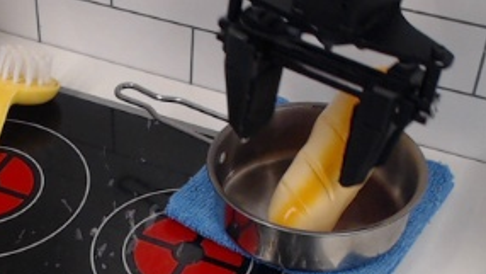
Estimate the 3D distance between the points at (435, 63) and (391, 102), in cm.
2.2
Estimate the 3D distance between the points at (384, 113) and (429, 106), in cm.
1.7
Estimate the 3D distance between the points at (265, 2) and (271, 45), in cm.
2.1
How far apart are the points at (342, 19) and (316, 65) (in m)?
0.029
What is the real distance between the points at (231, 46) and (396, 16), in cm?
6.9
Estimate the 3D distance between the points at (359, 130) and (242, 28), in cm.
6.6
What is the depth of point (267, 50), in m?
0.443
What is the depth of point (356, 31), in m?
0.408
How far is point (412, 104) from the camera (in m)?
0.412
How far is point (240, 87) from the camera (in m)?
0.451
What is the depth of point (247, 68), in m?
0.443
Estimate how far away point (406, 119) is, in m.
0.434
